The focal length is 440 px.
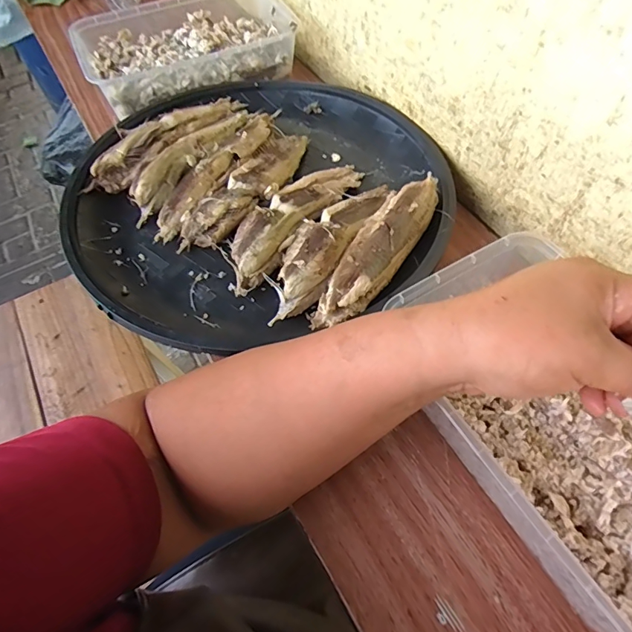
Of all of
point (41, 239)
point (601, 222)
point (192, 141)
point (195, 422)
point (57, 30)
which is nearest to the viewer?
point (195, 422)

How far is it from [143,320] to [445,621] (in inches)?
11.80

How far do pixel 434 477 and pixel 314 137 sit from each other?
390mm

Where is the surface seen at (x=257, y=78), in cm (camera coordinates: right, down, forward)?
(-7.4, -30.0, 55.6)

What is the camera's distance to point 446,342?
220mm

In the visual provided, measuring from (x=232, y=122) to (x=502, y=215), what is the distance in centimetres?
30.6

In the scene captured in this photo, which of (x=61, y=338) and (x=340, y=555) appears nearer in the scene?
(x=340, y=555)

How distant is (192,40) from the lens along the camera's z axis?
554 mm

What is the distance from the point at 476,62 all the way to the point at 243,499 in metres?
0.397

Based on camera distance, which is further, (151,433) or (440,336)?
(151,433)

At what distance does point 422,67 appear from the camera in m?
0.441

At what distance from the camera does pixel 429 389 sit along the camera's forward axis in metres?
0.237

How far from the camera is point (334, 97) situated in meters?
0.528

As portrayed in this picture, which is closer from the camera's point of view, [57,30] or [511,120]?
[511,120]

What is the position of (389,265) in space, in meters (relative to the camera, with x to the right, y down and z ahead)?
(0.061, -0.042, 0.367)

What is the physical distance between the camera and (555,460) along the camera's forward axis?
0.291 metres

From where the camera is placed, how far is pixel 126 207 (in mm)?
446

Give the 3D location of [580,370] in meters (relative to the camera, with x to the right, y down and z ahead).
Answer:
(0.124, 0.026, 0.206)

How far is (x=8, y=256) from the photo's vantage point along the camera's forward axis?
1433 mm

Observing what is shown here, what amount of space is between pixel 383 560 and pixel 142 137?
1.434 feet

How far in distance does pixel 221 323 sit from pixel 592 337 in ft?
0.876

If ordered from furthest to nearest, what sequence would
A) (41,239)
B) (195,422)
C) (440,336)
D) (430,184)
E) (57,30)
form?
1. (41,239)
2. (57,30)
3. (430,184)
4. (195,422)
5. (440,336)

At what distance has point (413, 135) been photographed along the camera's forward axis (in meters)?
0.483
